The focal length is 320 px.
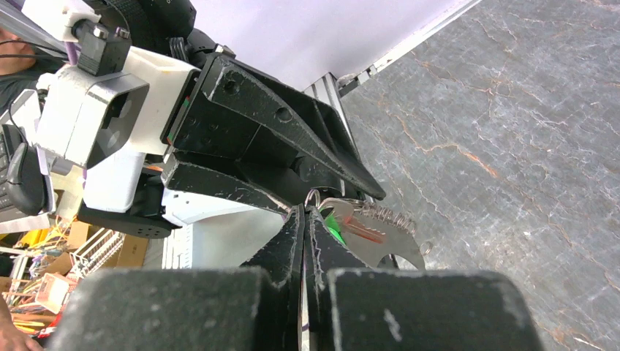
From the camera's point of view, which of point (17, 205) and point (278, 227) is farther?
point (278, 227)

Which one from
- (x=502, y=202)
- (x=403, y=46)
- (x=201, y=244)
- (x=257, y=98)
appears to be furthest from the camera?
(x=201, y=244)

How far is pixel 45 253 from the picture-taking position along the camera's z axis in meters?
2.461

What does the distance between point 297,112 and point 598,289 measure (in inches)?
13.73

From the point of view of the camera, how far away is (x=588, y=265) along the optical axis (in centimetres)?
32.2

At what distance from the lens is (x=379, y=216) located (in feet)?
0.567

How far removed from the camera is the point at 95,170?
1.171 feet

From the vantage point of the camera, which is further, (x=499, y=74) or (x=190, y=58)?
(x=499, y=74)

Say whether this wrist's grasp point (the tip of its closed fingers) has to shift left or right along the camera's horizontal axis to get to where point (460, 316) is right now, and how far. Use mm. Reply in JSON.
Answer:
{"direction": "right", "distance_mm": 16}

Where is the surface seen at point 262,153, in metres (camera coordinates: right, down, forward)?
(-0.032, -0.016, 0.222)

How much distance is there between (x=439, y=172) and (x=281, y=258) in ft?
1.377

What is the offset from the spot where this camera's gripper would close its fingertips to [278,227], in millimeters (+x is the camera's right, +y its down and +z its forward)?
(-55, 82, 459)

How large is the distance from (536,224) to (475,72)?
24.5 centimetres

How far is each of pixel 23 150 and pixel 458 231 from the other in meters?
0.597

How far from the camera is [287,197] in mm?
207

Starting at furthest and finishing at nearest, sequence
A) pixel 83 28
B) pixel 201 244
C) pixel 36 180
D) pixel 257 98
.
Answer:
pixel 201 244
pixel 36 180
pixel 257 98
pixel 83 28

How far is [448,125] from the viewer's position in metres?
0.474

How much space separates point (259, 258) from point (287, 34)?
0.589 m

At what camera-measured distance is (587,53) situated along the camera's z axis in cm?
39.5

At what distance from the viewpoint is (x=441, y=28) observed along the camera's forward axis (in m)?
0.553

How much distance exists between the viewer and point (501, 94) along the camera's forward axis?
0.441 m

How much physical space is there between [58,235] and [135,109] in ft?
10.248

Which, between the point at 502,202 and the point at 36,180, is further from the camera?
the point at 36,180

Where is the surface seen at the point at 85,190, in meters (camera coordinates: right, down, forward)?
(-0.279, 0.017, 0.393)

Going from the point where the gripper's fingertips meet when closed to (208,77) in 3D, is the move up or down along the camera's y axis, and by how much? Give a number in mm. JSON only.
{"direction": "up", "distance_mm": 68}

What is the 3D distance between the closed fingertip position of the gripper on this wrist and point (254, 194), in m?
0.061

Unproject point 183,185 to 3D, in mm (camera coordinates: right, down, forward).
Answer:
(-74, 5, 187)
